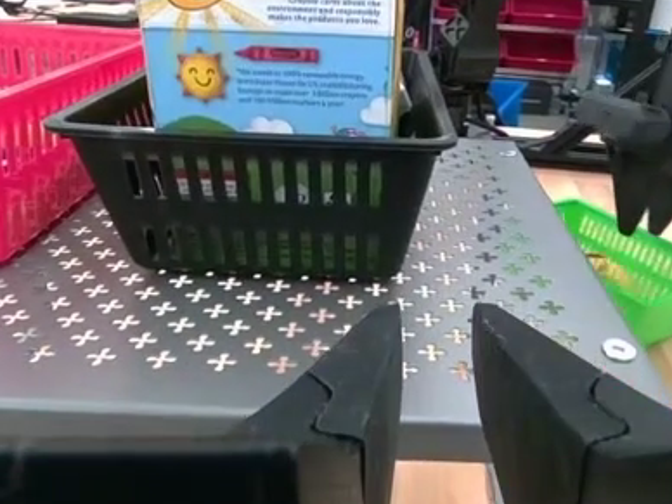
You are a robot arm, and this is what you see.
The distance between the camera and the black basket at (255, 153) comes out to 16 cm.
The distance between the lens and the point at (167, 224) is 18 cm.
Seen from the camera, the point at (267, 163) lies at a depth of 16 cm.
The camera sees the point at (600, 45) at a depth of 345 cm.
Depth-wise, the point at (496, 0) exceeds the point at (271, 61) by 47 cm.
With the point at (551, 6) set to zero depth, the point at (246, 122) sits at -334 cm.
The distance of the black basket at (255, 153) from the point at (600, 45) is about 395 cm.
